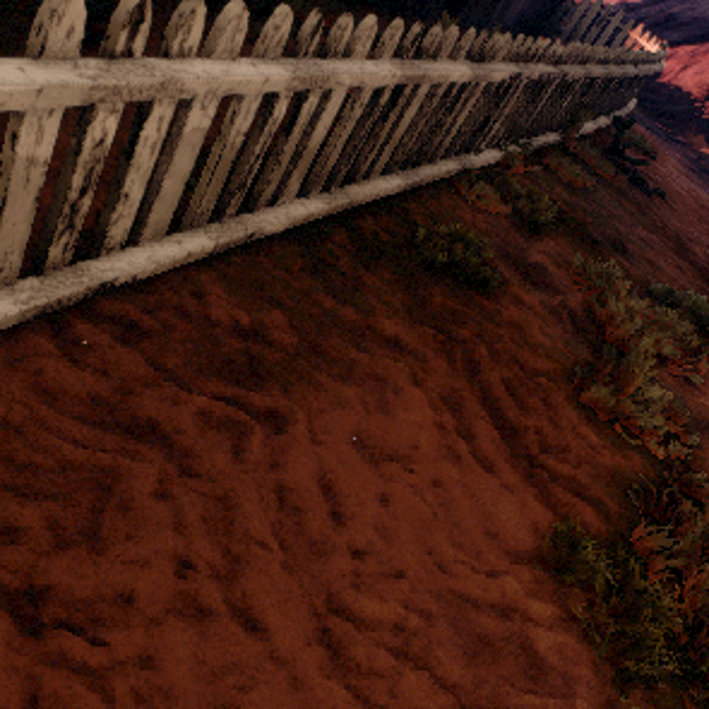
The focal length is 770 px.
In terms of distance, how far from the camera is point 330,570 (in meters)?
2.32

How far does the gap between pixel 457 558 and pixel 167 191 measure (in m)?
1.67

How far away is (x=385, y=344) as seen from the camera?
11.4 feet

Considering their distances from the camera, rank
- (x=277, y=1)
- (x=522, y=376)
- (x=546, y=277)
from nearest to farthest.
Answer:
(x=522, y=376)
(x=546, y=277)
(x=277, y=1)

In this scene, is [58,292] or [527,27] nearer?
[58,292]

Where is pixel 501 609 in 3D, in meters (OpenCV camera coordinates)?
(0.50, 0.87, 2.56)

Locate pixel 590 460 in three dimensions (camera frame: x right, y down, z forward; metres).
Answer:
(1.09, 0.51, 3.59)

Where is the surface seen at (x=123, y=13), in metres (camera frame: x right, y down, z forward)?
(-0.60, -0.88, 2.08)

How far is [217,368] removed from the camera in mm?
2812

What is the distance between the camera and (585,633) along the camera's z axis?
262cm

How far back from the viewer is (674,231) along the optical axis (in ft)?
27.3

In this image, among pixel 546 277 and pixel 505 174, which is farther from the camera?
pixel 505 174

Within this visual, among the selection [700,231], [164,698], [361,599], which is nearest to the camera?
[164,698]

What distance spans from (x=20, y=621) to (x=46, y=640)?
3.1 inches

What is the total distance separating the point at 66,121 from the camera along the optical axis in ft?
11.7

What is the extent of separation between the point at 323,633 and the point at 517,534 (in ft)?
3.43

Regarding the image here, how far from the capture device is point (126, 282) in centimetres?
275

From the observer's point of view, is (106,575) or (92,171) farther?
(92,171)

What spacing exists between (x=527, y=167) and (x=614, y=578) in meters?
4.89

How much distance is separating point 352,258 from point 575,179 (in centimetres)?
424

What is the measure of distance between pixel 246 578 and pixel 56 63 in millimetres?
1421

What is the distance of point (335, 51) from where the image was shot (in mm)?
3213

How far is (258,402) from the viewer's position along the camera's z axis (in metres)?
2.75
